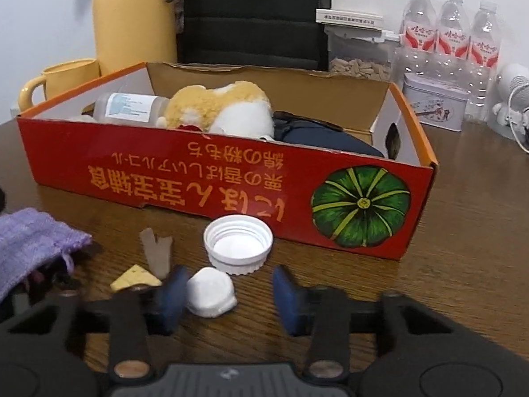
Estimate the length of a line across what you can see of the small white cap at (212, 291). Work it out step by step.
Real span ~ 2.6 cm
Endpoints: (212, 267), (212, 317)
Span in the image = 317 - 267 = 50 px
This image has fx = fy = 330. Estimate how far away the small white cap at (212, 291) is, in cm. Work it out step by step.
Depth = focal length * real span / span in the image = 330 * 2.6 / 50 = 17.2 cm
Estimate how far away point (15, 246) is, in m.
0.173
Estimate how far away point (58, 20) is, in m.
0.811
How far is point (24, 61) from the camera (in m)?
0.967
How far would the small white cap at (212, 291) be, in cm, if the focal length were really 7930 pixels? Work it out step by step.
Depth = focal length * real span / span in the image = 7930 * 2.6 / 50 = 412.4 cm
